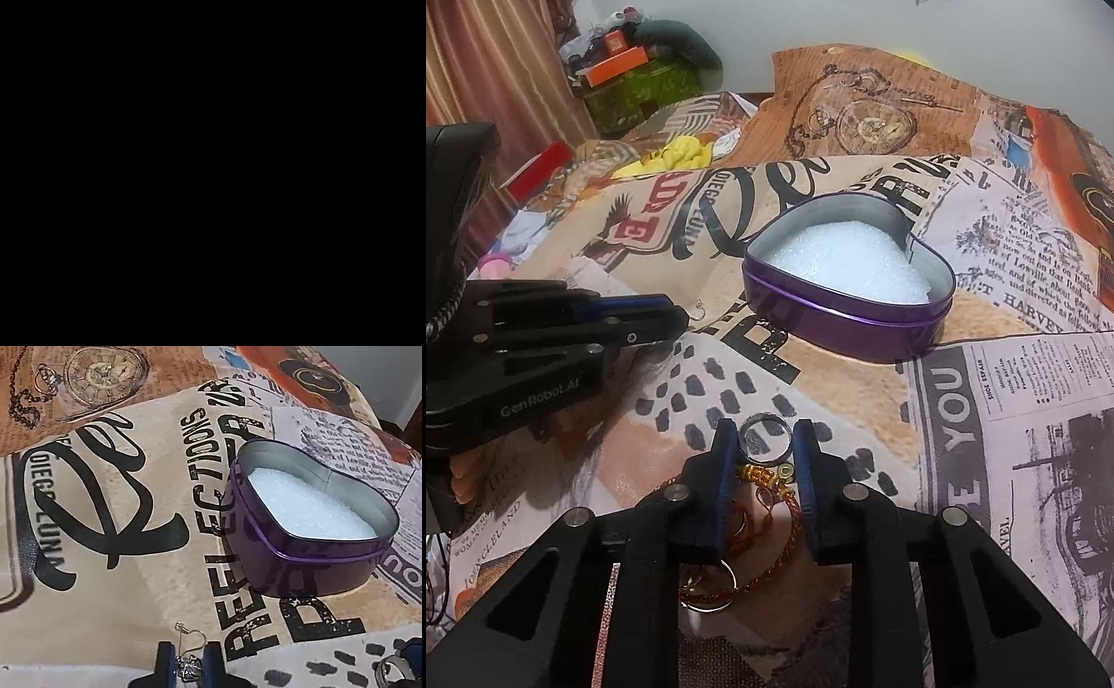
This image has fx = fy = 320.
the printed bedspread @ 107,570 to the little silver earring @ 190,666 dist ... 6.9 cm
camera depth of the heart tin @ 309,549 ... 12.7 cm
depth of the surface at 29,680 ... 9.2 cm
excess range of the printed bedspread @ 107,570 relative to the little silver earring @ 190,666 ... 3.9 cm
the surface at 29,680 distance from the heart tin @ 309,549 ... 12.3 cm
